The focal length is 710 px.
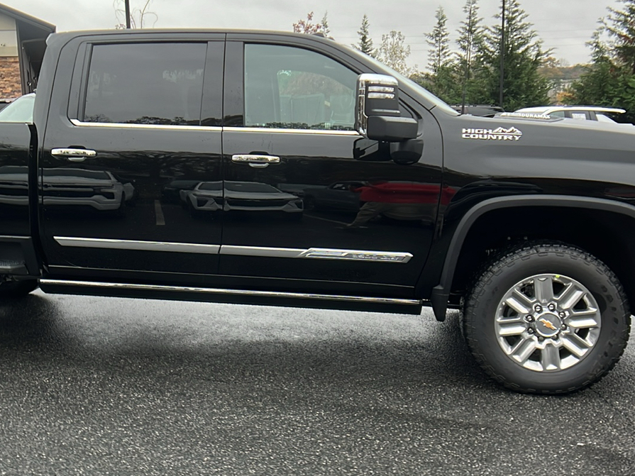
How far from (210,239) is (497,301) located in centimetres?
163

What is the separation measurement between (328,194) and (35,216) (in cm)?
176

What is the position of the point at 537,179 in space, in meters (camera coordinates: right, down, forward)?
(1.15, -0.31, 3.98)

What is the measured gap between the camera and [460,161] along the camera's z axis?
4.02 meters

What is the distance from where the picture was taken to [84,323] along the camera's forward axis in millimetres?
5247

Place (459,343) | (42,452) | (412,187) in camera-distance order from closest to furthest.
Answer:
(42,452) → (412,187) → (459,343)

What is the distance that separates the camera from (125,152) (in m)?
4.05

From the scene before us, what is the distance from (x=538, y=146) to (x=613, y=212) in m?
0.53

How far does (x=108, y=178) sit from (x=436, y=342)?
254cm

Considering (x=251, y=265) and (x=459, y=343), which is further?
(x=459, y=343)

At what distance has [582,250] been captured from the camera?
4.12 meters

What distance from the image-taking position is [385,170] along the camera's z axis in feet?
13.1

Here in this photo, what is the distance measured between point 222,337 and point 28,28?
25677 mm

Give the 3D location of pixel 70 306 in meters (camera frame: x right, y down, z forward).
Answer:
(-2.04, 0.56, 5.70)

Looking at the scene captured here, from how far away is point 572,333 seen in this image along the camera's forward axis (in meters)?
4.12

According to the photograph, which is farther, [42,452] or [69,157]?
[69,157]

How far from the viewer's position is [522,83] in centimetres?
3376

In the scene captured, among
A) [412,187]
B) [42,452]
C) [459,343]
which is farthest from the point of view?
[459,343]

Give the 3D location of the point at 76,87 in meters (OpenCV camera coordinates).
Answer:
(-1.46, -0.91, 4.19)

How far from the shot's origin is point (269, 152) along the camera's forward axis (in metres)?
4.01

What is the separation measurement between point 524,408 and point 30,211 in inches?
119

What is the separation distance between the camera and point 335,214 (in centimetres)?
403

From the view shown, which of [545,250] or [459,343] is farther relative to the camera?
[459,343]
